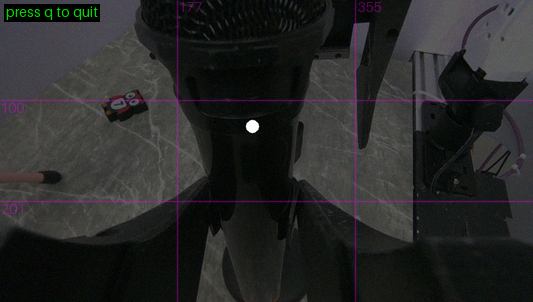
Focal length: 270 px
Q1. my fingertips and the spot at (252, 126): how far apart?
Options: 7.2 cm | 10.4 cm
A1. 7.2 cm

